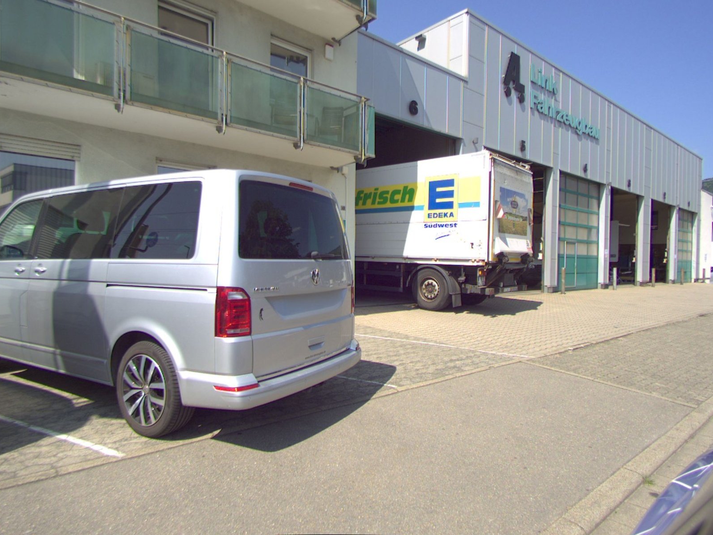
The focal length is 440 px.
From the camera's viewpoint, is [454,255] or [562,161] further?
[562,161]

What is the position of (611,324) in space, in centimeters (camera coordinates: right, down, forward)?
(556, 119, 1006)

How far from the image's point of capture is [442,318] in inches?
387

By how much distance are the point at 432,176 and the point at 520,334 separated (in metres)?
4.32

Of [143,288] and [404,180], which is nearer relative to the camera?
[143,288]

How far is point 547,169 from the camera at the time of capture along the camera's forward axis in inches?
699

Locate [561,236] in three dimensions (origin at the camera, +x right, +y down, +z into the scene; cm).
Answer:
(834, -120, 1856)

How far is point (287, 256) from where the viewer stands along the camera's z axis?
320 cm

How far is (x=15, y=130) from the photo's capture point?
5.96 metres

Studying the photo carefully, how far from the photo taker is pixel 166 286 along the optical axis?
307cm

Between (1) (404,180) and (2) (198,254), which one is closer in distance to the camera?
(2) (198,254)

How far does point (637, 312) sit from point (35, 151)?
1401cm

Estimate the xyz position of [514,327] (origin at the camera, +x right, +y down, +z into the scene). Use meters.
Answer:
(3.11, 1.14, 8.92)

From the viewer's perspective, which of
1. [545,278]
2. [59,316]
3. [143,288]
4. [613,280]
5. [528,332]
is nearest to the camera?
[143,288]

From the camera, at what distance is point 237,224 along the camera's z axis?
115 inches

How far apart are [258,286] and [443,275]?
8255 mm

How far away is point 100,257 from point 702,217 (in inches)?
1533

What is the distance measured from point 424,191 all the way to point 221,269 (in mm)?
8788

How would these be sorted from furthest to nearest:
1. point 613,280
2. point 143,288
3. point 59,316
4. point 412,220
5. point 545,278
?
point 613,280, point 545,278, point 412,220, point 59,316, point 143,288

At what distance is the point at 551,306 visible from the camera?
13.0 meters

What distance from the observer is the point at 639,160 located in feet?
77.2

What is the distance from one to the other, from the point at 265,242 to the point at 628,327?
9.14 metres

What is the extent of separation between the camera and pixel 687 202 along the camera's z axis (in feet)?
97.1
